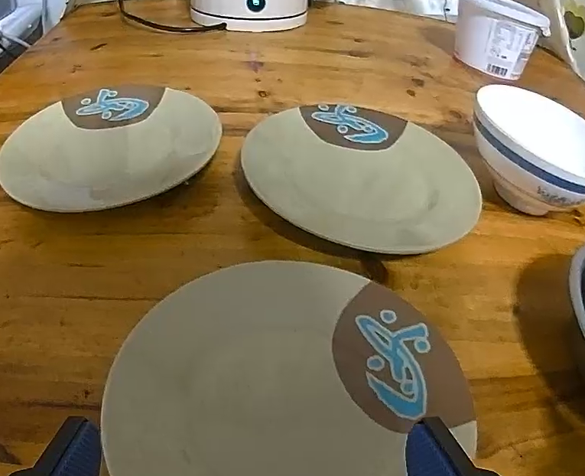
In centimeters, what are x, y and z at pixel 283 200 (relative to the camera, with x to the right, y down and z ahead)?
(-0.5, -2.1, 25.6)

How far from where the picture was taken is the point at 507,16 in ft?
1.44

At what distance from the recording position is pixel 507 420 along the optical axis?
0.622 feet

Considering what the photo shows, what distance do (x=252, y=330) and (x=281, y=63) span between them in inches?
12.51

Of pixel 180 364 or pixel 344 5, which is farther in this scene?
pixel 344 5

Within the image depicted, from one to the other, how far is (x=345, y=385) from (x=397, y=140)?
0.19 meters

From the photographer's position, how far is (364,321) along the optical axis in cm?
21.2

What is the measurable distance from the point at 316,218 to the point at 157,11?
0.47 metres

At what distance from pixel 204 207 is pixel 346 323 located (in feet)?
0.37

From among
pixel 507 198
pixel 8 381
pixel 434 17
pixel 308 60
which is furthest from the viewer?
pixel 434 17

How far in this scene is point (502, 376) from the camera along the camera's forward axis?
0.679 feet

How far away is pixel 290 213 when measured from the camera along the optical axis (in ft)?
0.81

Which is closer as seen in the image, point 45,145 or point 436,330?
point 436,330

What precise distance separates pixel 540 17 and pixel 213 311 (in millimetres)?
513

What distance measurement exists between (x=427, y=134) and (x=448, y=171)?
0.133 feet

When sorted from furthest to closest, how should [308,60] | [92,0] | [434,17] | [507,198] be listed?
1. [434,17]
2. [92,0]
3. [308,60]
4. [507,198]

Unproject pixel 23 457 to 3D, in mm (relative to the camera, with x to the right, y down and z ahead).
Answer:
(-109, 87, 152)

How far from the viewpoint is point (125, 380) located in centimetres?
17.2

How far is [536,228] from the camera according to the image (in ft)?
0.97

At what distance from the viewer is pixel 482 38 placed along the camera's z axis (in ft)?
1.56

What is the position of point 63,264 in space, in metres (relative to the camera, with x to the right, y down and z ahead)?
(-0.121, 0.012, 0.229)

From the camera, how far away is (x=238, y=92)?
38.3cm

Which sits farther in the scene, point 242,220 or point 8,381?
point 242,220
